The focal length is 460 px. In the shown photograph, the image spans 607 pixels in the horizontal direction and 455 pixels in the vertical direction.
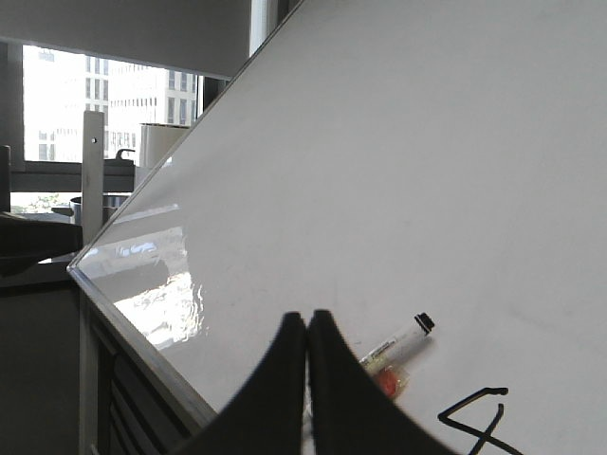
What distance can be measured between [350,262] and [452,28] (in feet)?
1.134

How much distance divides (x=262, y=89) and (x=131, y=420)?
61.9cm

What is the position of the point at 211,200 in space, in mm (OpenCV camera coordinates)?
(-153, -28, 738)

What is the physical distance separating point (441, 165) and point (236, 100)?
0.594 metres

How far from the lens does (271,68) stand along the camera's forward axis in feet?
3.076

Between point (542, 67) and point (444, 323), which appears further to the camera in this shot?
point (542, 67)

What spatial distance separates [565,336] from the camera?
30.6 centimetres

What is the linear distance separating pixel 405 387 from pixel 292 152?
1.318 ft

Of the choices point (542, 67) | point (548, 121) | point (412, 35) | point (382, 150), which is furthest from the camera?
point (412, 35)

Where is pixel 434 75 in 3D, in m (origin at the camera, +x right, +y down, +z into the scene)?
(0.154, -0.172, 0.564)

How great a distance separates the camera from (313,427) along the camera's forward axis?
3.00 inches

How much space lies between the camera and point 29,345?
0.922 meters

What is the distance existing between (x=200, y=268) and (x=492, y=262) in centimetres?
39.3

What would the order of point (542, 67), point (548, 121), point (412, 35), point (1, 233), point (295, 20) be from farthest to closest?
1. point (295, 20)
2. point (412, 35)
3. point (542, 67)
4. point (548, 121)
5. point (1, 233)

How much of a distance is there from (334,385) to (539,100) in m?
0.434

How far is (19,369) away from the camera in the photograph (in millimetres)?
920

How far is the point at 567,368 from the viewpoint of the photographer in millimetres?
294

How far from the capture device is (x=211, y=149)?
0.875 m

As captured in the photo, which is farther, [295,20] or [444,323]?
[295,20]

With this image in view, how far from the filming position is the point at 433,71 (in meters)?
0.570

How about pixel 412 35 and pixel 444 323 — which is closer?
pixel 444 323

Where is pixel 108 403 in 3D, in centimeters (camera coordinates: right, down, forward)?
(-37.2, 34.7, 87.7)

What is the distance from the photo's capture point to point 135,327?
24.73 inches
